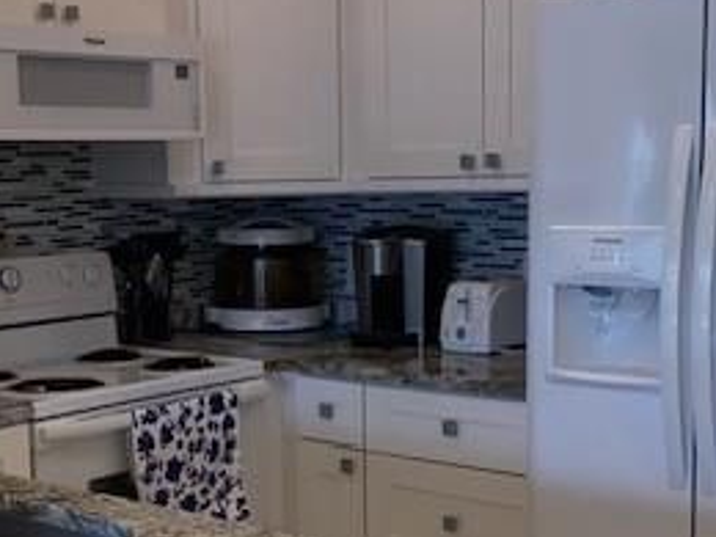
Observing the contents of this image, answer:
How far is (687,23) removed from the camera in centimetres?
244

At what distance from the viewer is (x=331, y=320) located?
4.09m

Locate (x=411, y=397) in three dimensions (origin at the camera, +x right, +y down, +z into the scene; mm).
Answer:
(129, 316, 3226)

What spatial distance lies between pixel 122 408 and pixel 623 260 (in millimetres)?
1190

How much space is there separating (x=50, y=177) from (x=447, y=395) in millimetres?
1320

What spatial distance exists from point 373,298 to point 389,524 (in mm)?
674

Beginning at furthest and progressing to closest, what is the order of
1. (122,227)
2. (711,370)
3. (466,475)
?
(122,227) → (466,475) → (711,370)

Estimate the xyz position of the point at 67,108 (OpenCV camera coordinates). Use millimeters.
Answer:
(-705, -386, 3185)

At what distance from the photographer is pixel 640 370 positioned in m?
2.58

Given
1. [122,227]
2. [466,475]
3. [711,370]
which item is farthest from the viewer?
[122,227]

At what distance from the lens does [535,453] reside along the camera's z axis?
8.93ft

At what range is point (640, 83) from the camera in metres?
2.49

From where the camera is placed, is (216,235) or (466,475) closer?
(466,475)

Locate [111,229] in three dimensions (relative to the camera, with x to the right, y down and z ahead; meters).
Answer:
(-0.72, -0.11, 3.85)

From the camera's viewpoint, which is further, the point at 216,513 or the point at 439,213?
the point at 439,213

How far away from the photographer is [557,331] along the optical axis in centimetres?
266

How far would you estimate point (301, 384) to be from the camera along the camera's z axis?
11.2ft

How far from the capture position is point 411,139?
11.6 ft

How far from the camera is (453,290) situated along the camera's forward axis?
3.53m

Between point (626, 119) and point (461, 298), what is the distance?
109cm

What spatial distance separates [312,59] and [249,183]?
38cm

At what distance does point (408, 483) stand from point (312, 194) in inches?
36.2

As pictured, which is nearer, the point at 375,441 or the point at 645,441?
the point at 645,441
